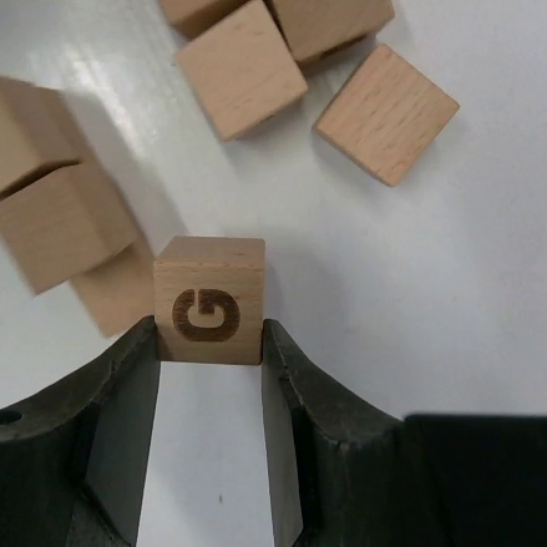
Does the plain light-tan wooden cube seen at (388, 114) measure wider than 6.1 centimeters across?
No
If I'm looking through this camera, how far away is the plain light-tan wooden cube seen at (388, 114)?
Roughly 14.1 centimeters
